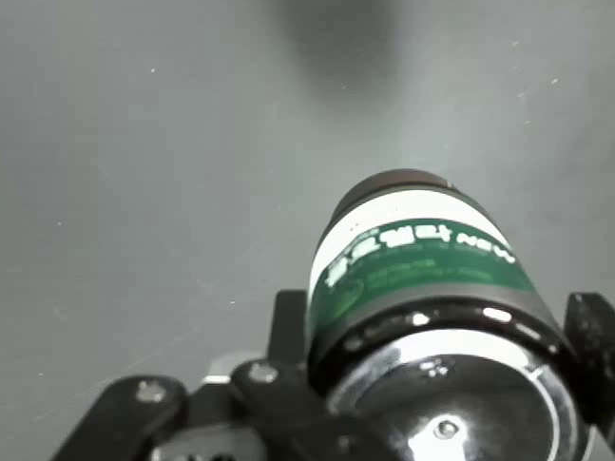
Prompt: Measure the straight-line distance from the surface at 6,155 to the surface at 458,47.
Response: 25.9 cm.

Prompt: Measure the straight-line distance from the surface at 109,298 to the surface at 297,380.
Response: 34.3 cm.

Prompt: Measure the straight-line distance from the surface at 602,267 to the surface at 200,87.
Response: 26.0 cm.

